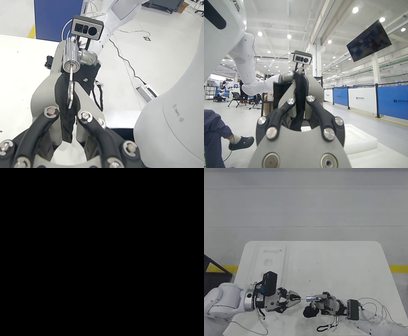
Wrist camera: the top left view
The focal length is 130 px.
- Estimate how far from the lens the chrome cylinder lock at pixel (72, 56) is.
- ~14.3 cm
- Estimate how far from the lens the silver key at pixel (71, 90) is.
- ~11.7 cm
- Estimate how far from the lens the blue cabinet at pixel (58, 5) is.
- ~93.7 cm
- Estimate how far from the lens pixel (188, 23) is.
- ~403.5 cm
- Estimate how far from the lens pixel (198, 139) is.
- ~26.6 cm
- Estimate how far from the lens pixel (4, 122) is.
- ~31.9 cm
